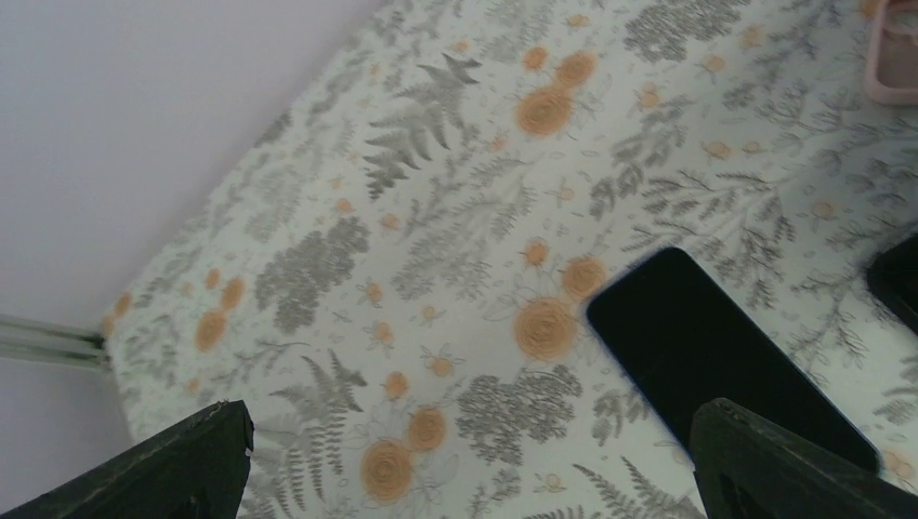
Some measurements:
fingertips to the left of the pink case at (890, 81)? Reply YES or NO. YES
Down or up: in the picture, where is the pink case at (890, 81) compared with the phone at (690, 346)? up
For the pink case at (890, 81) to end up at the phone at (690, 346), does it shift right or left? left
